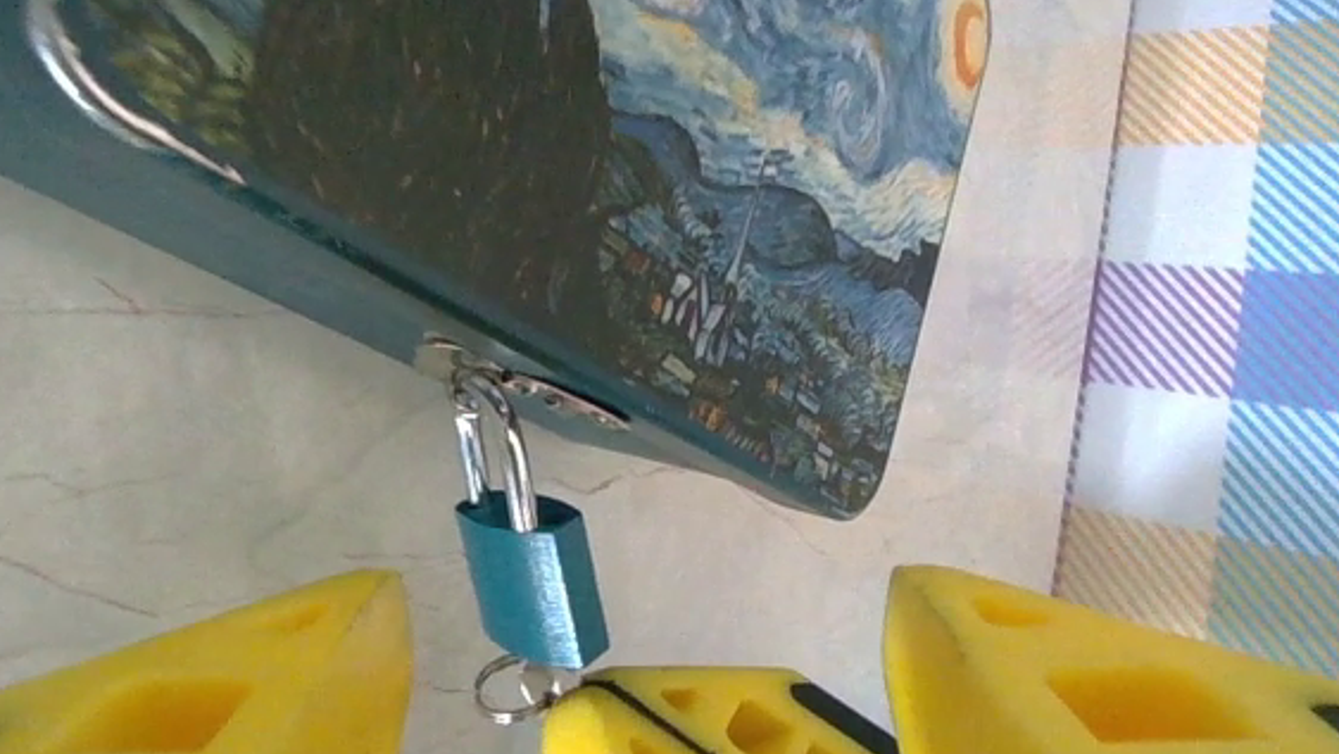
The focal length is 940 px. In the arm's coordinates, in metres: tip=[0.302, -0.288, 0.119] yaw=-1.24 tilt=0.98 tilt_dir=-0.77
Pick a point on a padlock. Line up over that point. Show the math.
Padlock: at (529, 567)
Where the gripper would land: (159, 457)
Gap right in the image: about 0.029 m
Gap up in the image: about -0.014 m
Image right, in the arm's axes = (cos(yaw), sin(yaw)) = (cos(-1.24), sin(-1.24)) = (0.325, -0.946)
Image up, in the arm's axes = (-sin(yaw), cos(yaw)) = (0.946, 0.325)
Move = gap right * image right + gap up * image up = 0.029 * (0.325, -0.946) + (-0.014) * (0.946, 0.325) = (-0.004, -0.032) m
Target = tip + move = (0.302, -0.288) + (-0.004, -0.032) = (0.298, -0.320) m
Length of the move = sqrt((-0.004)^2 + (-0.032)^2) = 0.032 m
Already lined up (within 0.02 m)? 0.032 >= 0.02, so no
